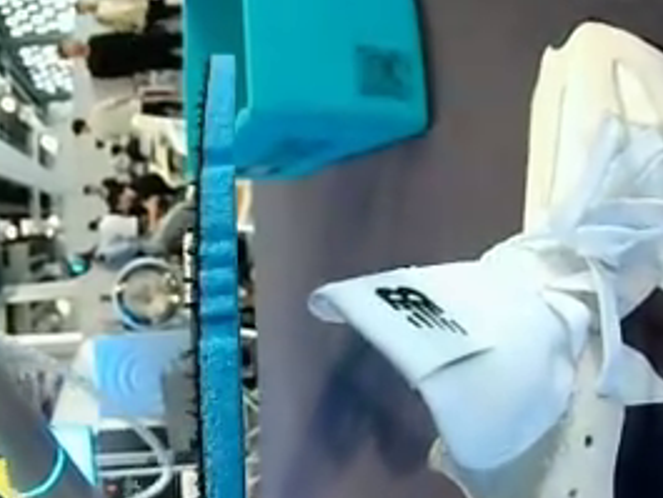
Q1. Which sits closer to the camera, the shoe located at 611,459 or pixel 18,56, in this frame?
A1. The shoe located at 611,459, by the look of it.

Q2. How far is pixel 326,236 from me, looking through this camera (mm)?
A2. Its depth is about 613mm.

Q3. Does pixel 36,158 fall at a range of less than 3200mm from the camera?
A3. no

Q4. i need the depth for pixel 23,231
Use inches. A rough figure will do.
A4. Maybe 274in.

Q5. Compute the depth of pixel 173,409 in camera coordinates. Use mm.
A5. It's about 2767mm away.

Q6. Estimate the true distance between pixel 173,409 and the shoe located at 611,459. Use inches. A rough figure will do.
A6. Looks like 115in.

